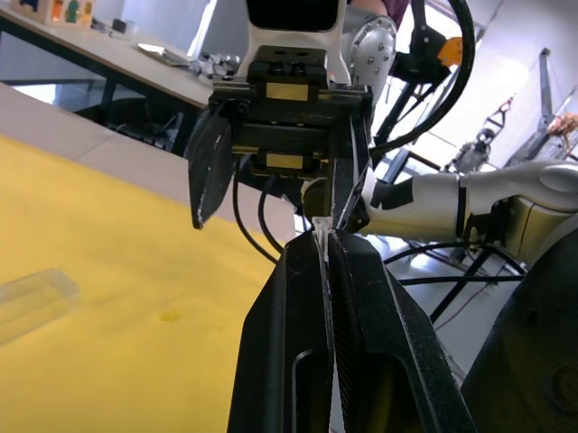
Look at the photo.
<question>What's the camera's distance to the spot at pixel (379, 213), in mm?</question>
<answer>I'd say 334 millimeters.</answer>
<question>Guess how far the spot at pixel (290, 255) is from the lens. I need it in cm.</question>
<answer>The camera is 7.9 centimeters from the spot at pixel (290, 255).</answer>
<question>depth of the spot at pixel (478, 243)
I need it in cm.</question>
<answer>Roughly 32.6 centimeters.</answer>
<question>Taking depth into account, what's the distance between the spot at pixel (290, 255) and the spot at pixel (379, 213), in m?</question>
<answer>Looks like 0.269 meters.</answer>
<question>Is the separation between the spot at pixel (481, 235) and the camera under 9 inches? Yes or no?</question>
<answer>no</answer>
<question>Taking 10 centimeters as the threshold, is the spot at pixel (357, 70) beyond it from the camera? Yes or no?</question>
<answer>yes</answer>
